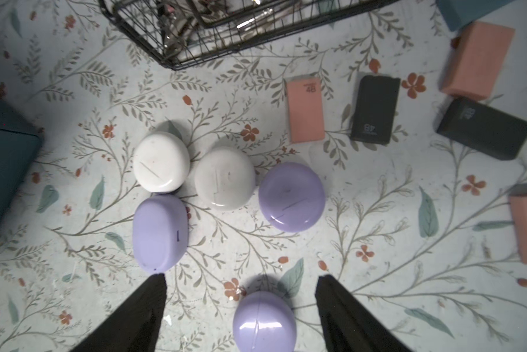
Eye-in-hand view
Camera view: the lilac case @ (160, 231) left or right of the gripper?
The answer is left.
Along the approach direction, how far must the gripper still advance to reach the lilac case @ (160, 231), in cm?
About 5.5 centimetres along the axis.
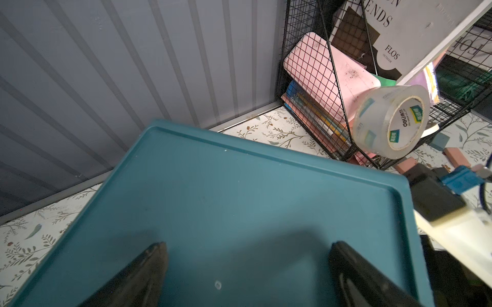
Camera view: the tape roll @ (392, 115) left or right of the gripper?
The answer is right.
Along the approach direction, how far must the gripper still advance to reach the tape roll @ (392, 115), in cm?
About 18.4 centimetres along the axis.
